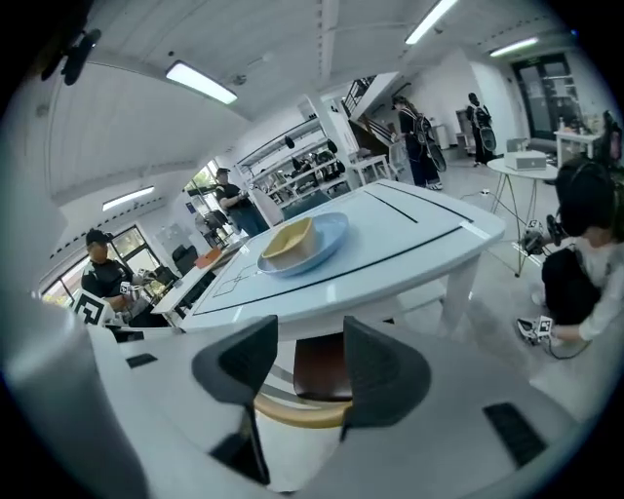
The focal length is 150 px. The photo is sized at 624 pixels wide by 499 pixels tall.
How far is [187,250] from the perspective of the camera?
74.33 inches

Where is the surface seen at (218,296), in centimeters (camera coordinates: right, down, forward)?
(-26.9, 14.1, 37.1)

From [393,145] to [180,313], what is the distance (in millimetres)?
3590

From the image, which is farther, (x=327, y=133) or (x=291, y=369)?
(x=327, y=133)

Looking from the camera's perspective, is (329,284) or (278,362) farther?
(278,362)

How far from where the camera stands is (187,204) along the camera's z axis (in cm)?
402.0

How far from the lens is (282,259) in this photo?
0.299 m

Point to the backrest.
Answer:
(297, 414)

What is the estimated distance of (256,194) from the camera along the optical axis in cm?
221.3

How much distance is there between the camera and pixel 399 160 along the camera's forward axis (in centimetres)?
212.7

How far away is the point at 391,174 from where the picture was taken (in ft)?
7.773

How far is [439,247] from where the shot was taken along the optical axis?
17.8cm

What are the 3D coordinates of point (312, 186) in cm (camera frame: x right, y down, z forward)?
(0.1, -152.6, 349.9)

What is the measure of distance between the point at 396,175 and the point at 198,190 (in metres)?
6.062

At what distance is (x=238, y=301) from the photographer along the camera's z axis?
307 millimetres

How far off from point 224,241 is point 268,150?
12.551 feet

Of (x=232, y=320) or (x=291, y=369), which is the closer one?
(x=232, y=320)

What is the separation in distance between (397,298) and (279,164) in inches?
122.02
